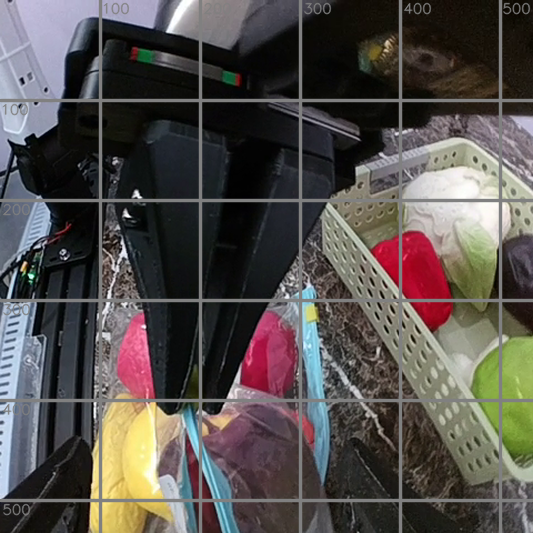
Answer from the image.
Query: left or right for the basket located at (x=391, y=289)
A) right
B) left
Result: A
